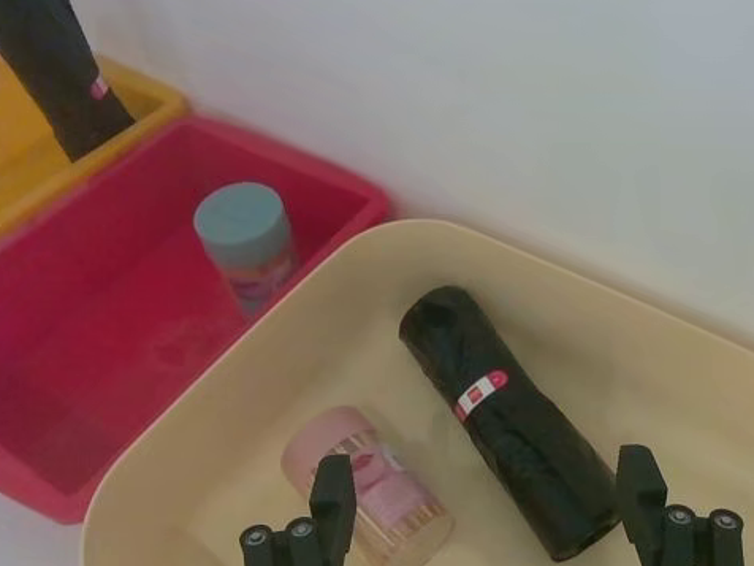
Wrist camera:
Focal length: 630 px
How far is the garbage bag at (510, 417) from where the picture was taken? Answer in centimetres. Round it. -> 31
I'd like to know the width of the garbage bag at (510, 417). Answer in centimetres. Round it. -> 4
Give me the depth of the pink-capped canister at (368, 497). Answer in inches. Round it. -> 12
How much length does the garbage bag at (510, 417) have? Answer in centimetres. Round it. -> 16
